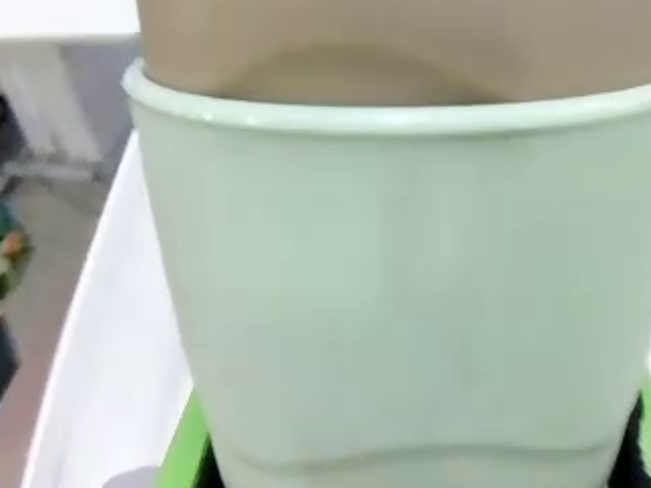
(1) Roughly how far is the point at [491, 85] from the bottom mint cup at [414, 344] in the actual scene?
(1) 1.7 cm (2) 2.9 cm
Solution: 2
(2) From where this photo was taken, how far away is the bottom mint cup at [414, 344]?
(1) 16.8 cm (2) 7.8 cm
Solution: 2
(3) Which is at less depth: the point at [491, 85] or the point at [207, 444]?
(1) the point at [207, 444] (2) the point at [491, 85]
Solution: 2
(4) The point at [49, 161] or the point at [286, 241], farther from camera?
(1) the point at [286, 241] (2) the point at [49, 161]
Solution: 2
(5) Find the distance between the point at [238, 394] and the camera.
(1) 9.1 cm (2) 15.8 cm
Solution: 1
